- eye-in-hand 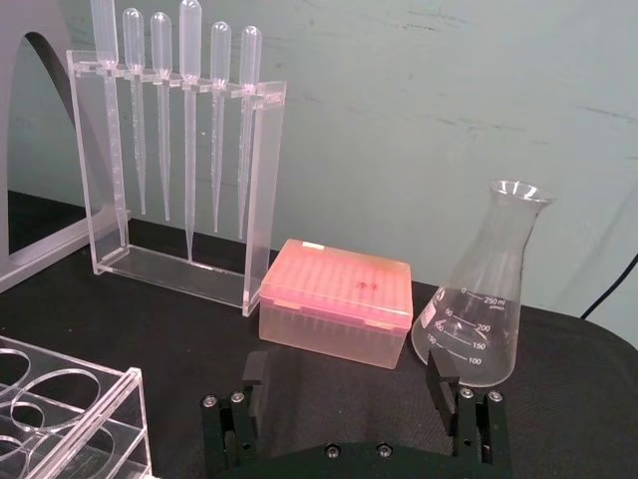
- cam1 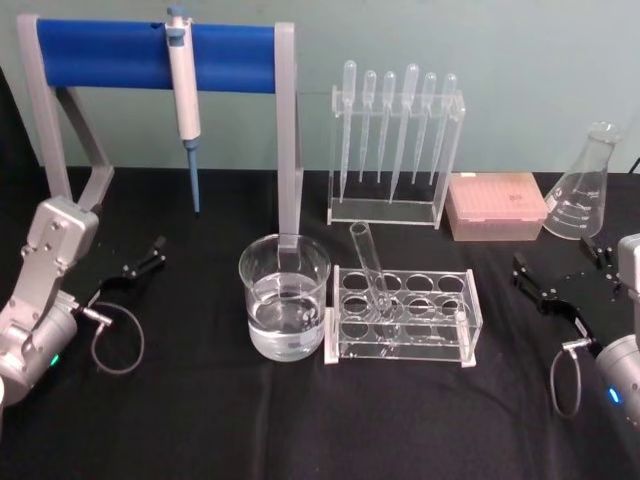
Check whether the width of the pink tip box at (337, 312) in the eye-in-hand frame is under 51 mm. no
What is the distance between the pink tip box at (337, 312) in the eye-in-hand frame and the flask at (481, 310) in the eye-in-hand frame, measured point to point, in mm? about 108 mm
